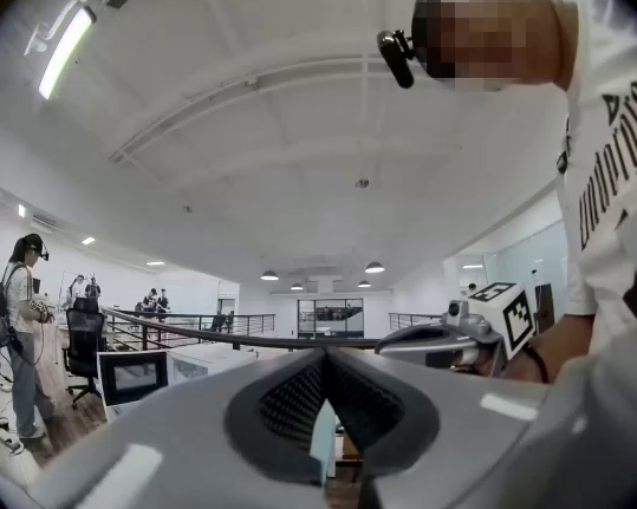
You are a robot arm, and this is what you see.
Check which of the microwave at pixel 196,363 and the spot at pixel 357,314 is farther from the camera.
The spot at pixel 357,314
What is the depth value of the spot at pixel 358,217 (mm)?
About 4282mm
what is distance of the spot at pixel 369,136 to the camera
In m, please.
About 2.310m
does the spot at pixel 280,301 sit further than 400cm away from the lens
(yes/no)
Yes
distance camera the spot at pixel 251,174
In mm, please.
About 2978mm
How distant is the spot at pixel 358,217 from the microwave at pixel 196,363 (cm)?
About 419.7cm
